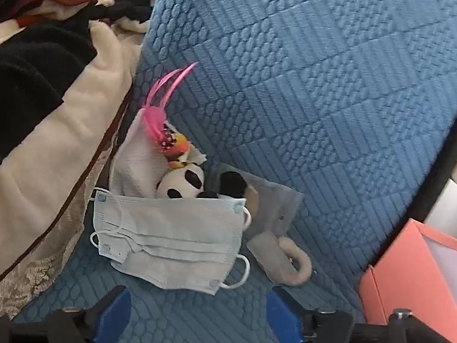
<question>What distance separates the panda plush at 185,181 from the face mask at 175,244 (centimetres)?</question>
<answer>6.9 centimetres</answer>
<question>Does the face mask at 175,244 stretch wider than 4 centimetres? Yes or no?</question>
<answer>yes</answer>
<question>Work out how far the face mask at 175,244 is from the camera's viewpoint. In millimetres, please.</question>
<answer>340 millimetres</answer>
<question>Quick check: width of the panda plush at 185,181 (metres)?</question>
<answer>0.046 metres</answer>
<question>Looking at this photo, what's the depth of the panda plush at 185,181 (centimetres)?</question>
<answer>36.5 centimetres</answer>
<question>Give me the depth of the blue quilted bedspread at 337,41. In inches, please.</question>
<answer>12.1 inches</answer>
